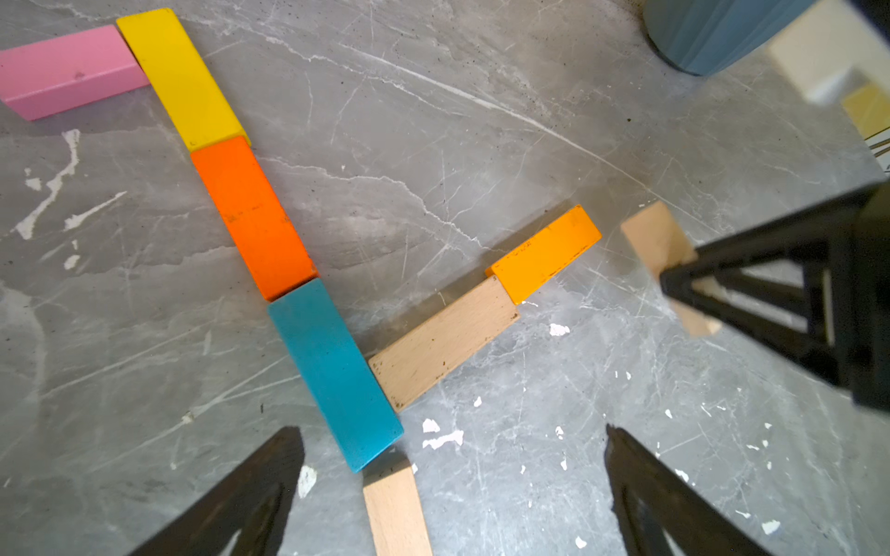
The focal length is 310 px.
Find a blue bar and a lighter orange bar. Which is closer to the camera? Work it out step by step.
Blue bar: at (335, 375), depth ≈ 16.0 cm
Lighter orange bar: at (543, 253), depth ≈ 20.7 cm
Depths: 16.0 < 20.7
Answer: blue bar
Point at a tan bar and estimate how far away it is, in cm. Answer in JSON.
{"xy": [443, 342], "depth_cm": 17.7}
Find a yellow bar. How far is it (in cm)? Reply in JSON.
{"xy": [181, 79], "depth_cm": 17.9}
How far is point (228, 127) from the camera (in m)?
0.18
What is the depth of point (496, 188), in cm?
22.9
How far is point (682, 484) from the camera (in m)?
0.07
